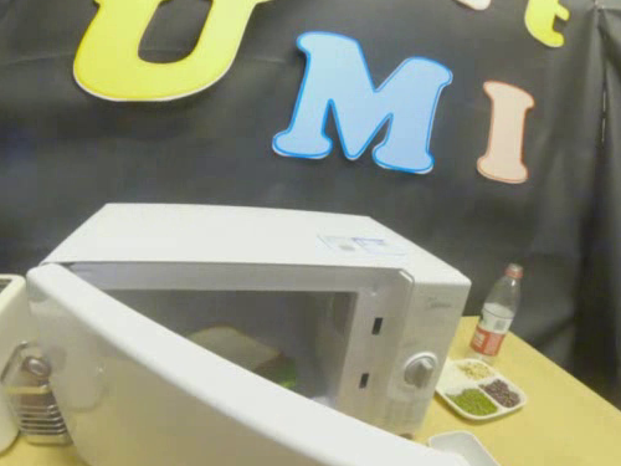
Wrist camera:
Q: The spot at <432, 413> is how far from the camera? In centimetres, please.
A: 52.4
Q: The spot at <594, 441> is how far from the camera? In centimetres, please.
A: 45.1
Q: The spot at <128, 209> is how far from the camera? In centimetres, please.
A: 51.5
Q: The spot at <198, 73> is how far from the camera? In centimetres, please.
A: 64.5
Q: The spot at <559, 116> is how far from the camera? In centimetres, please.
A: 94.1
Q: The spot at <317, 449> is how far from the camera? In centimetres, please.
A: 12.9
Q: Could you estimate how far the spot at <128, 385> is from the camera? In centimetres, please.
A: 19.0
